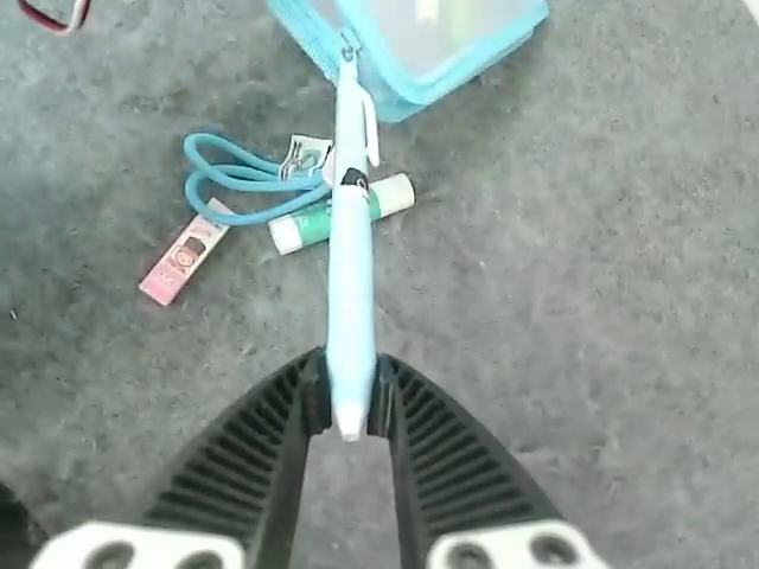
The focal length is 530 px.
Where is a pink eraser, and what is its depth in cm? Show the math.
Position in the image: (187, 251)
Opposite edges: (152, 297), (211, 222)
Span in pixels = sqrt((211 - 152)^2 + (297 - 222)^2) = 95 px
True span ≈ 4.8 cm
Distance from the camera = focal length * true span / span in pixels = 530 * 4.8 / 95 = 26.8 cm
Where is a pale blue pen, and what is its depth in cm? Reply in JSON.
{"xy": [351, 349], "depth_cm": 13.2}
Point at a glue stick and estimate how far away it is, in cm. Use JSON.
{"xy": [304, 228], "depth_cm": 28.6}
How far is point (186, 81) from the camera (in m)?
0.294
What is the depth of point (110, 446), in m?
0.266
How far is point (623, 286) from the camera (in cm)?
35.0
